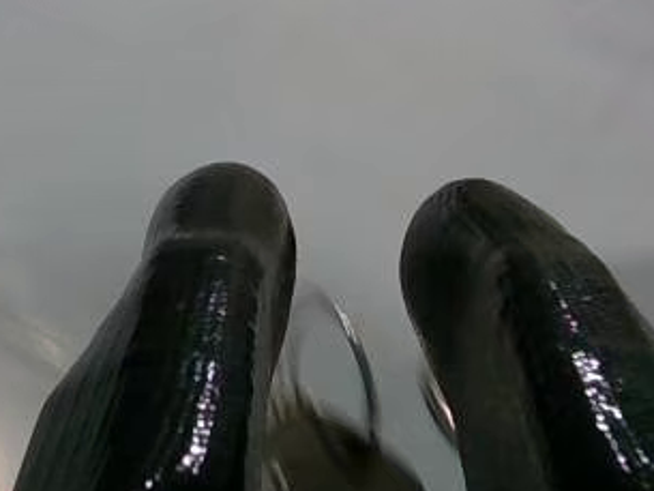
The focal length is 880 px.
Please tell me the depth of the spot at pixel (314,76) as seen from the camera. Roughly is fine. About 30 centimeters.
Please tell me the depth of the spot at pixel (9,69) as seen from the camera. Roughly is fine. About 23 centimeters.
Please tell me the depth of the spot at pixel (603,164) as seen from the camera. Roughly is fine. About 32 centimeters.
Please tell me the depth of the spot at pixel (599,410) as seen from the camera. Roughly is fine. About 6 centimeters.
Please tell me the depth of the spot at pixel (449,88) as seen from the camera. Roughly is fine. About 33 centimeters.
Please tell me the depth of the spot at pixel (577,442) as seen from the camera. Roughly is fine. About 6 centimeters.
